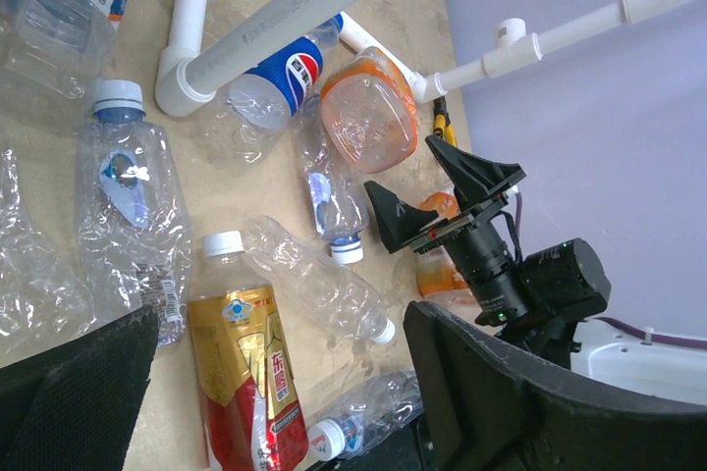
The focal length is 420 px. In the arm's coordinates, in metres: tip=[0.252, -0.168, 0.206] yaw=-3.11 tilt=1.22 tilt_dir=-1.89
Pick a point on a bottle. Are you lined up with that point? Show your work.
Bottle: pixel (254, 424)
Where the gripper would land if it went straight down: (97, 323)
Offset right in the picture ≈ 0.090 m
Offset up in the picture ≈ -0.067 m
Picture right, in the arm's axes = (cos(yaw), sin(yaw)) = (cos(-3.11), sin(-3.11)) = (-1.000, -0.032)
Picture up, in the arm's axes = (-sin(yaw), cos(yaw)) = (0.032, -1.000)
Move = offset right * picture right + offset up * picture up = 0.090 * (-1.000, -0.032) + (-0.067) * (0.032, -1.000) = (-0.092, 0.064) m
New position = tip + move = (0.252, -0.168) + (-0.092, 0.064) = (0.160, -0.104) m
Length of the move = sqrt((-0.092)^2 + 0.064^2) = 0.112 m
Lined up (within 0.02 m)? 0.112 >= 0.02, so no
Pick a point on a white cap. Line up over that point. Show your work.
White cap: pixel (327, 441)
Where the gripper would land if it went straight down: (97, 323)
Offset right in the picture ≈ 0.191 m
Offset up in the picture ≈ -0.096 m
Picture right, in the arm's axes = (cos(yaw), sin(yaw)) = (cos(-3.11), sin(-3.11)) = (-1.000, -0.032)
Picture up, in the arm's axes = (-sin(yaw), cos(yaw)) = (0.032, -1.000)
Move = offset right * picture right + offset up * picture up = 0.191 * (-1.000, -0.032) + (-0.096) * (0.032, -1.000) = (-0.194, 0.090) m
New position = tip + move = (0.252, -0.168) + (-0.194, 0.090) = (0.058, -0.078) m
Length of the move = sqrt((-0.194)^2 + 0.090^2) = 0.214 m
Already lined up (within 0.02 m)? 0.214 >= 0.02, so no
